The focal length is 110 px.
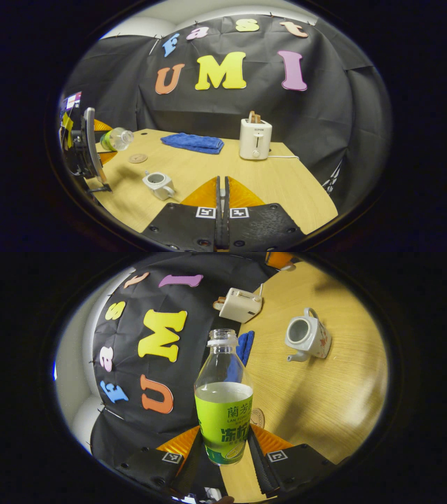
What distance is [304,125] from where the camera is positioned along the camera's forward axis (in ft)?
1.672

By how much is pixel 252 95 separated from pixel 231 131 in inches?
10.84

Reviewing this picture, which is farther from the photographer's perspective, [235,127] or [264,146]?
[235,127]

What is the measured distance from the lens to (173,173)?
0.304 m

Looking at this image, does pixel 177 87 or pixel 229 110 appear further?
pixel 177 87

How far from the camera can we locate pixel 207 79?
0.659 m

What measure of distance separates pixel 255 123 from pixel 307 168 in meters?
0.522

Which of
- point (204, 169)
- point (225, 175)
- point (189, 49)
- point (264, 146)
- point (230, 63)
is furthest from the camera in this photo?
point (189, 49)

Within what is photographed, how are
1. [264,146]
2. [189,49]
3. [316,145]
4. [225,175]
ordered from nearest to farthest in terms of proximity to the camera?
[225,175], [264,146], [316,145], [189,49]

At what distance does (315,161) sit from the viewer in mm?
494

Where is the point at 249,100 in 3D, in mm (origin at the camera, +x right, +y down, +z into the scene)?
(136, -186, 597)

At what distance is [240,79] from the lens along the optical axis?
1.932ft

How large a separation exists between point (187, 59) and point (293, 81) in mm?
783

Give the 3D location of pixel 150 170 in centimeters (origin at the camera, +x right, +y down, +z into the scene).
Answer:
(-25.7, 16.1, 29.0)

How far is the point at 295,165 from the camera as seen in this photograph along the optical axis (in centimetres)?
35.8

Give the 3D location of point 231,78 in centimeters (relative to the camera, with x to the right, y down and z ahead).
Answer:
(3.8, -34.9, 60.8)

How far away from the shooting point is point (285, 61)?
429 millimetres

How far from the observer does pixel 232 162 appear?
418 millimetres

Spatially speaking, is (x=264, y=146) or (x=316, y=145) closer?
(x=264, y=146)

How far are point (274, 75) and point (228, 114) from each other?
0.380 meters

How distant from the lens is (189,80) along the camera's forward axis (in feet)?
2.300

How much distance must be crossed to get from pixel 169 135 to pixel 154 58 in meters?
0.971

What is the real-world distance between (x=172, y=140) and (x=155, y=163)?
0.240 meters
